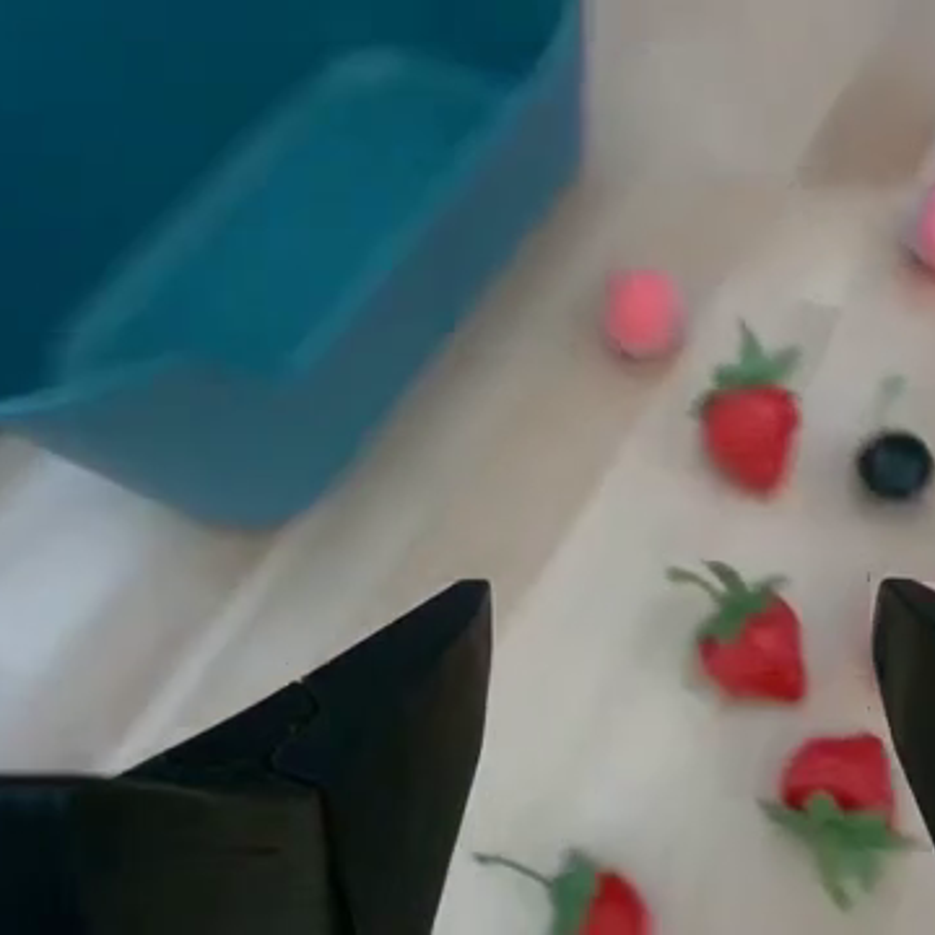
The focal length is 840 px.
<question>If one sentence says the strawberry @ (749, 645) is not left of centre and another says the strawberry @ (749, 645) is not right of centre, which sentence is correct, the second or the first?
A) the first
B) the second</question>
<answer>A</answer>
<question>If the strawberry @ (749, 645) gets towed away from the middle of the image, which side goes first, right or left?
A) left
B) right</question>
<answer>B</answer>
